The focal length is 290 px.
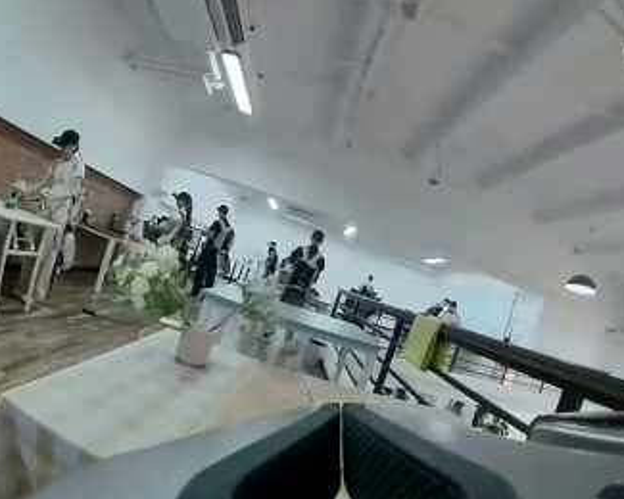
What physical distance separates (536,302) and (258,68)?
14.523ft

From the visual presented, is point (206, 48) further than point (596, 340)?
No

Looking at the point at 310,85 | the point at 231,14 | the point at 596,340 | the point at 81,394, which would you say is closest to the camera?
the point at 81,394

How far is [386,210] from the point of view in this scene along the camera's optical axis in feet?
11.018

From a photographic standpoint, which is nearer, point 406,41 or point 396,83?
point 406,41

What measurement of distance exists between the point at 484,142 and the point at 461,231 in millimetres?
1160

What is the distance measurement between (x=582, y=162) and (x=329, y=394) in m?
3.158

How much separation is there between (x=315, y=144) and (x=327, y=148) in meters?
0.145

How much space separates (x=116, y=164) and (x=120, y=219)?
0.710m

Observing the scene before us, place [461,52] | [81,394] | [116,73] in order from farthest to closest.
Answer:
1. [116,73]
2. [461,52]
3. [81,394]

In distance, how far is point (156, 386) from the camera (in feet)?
1.139

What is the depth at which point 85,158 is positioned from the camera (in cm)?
210.2

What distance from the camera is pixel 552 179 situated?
2.502 m

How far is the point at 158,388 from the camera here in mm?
344

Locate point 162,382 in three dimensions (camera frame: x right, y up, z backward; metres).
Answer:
(-0.216, -0.187, -0.363)

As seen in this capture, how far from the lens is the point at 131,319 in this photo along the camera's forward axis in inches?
76.48

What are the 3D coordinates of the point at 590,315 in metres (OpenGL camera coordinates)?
(4.181, -0.961, -3.151)

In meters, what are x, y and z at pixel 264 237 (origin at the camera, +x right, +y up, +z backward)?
(-0.715, 0.188, -4.266)

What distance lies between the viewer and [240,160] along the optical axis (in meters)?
3.328

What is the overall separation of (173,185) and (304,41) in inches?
99.35

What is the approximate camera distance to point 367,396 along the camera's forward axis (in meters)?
0.586

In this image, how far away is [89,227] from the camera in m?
2.231

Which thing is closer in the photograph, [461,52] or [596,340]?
[461,52]
